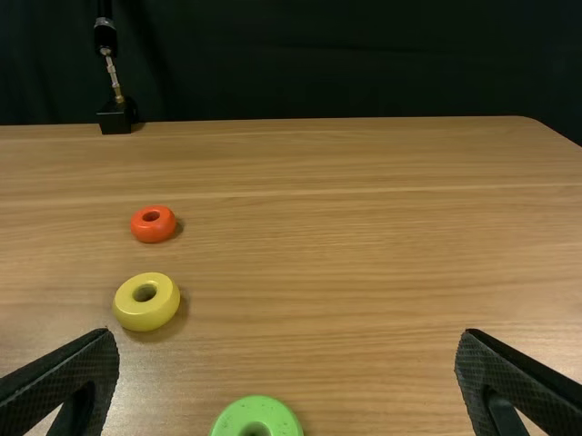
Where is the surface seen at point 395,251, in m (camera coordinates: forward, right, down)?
(0.335, 0.104, 0.030)

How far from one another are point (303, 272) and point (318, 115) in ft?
1.446

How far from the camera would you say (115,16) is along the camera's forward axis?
23.69 inches

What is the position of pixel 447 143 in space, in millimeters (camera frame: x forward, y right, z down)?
(522, 242, -114)

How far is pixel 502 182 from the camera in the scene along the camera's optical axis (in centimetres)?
43.5

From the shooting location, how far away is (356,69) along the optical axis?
0.626 metres

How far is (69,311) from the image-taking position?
28.0 cm

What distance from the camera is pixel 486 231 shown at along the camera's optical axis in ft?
1.178

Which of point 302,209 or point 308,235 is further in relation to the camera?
point 302,209

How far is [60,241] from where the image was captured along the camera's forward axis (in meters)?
0.349

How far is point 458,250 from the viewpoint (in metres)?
0.336

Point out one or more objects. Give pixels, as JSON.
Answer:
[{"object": "yellow ring", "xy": [146, 302]}]

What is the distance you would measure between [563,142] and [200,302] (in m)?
0.576

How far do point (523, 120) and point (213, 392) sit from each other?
647 millimetres

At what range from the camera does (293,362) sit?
0.244 meters

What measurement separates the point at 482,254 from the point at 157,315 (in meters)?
0.291

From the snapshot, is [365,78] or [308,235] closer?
[308,235]

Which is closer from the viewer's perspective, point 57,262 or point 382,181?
point 57,262
